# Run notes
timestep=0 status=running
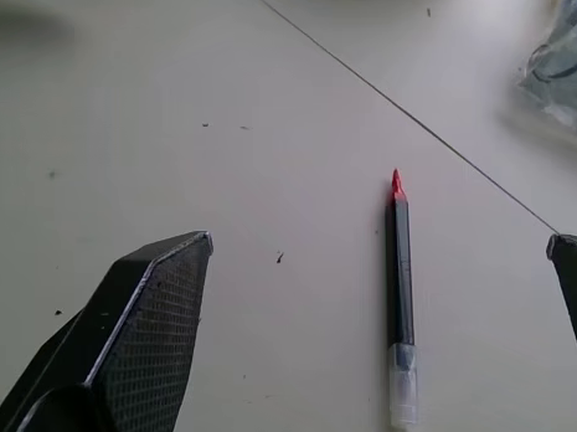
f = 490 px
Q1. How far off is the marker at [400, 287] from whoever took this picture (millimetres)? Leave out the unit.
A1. 234

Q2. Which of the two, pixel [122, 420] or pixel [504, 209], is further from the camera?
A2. pixel [504, 209]

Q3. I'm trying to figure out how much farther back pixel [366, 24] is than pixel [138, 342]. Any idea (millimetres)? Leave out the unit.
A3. 339

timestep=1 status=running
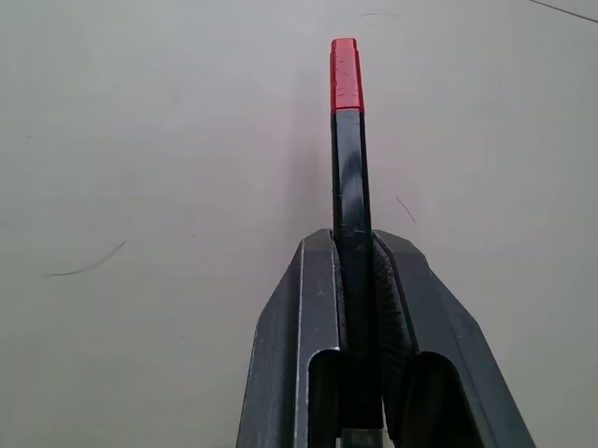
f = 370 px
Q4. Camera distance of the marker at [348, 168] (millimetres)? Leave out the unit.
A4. 95

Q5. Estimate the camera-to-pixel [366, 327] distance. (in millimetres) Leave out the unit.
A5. 76

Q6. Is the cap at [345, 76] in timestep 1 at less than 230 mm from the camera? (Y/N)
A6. Y

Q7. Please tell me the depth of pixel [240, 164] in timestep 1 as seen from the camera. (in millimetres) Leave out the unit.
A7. 137

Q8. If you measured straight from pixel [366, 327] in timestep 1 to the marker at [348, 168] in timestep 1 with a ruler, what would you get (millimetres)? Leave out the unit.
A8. 40

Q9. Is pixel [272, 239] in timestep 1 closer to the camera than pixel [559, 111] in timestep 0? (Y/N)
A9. Y

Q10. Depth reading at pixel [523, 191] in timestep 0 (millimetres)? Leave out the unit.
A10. 319

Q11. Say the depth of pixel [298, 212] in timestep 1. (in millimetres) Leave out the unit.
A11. 133

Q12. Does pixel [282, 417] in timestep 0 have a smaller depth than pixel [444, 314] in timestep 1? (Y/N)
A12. N

